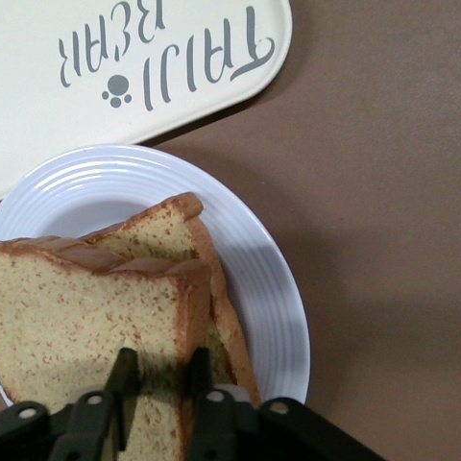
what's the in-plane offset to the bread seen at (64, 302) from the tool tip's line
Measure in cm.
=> left: 4.4, up: 2.9
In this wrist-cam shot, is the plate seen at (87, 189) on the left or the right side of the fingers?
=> left
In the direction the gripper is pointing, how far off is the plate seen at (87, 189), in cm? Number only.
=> 5.8
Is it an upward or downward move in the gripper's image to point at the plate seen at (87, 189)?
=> up
